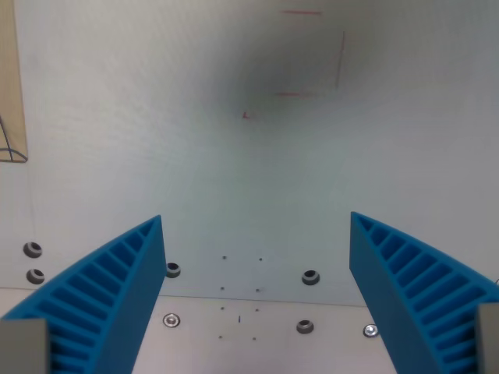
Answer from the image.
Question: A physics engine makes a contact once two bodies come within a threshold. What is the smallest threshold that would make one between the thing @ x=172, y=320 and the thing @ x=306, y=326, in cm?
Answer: 12.6 cm

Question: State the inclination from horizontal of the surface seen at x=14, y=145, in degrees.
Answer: 1°

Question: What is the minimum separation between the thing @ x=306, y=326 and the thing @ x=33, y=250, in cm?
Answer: 27.5 cm

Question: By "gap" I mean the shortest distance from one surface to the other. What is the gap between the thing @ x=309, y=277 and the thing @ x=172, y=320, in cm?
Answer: 13.8 cm

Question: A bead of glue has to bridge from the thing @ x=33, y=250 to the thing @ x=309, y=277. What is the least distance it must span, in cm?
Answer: 26.5 cm

